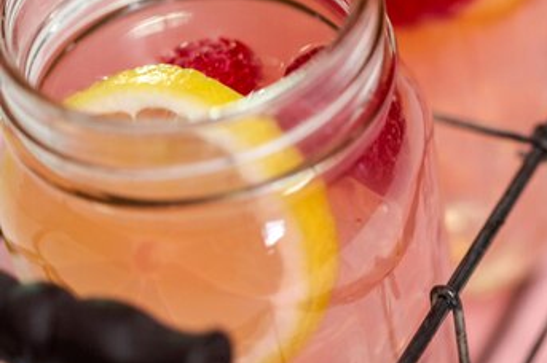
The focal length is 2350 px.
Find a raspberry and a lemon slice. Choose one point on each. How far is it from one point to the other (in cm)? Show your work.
Raspberry: at (381, 144), depth ~ 41.1 cm
Lemon slice: at (203, 242), depth ~ 39.4 cm
Difference in the image plane ~ 3.4 cm
Depth difference = 41.1 - 39.4 = 1.7 cm
Distance = sqrt(difference in the image plane**2 + depth difference**2) = sqrt(3.4**2 + 1.7**2) = 3.8 cm
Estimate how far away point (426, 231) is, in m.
0.43
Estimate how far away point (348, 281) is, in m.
0.41
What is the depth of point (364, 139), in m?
0.41
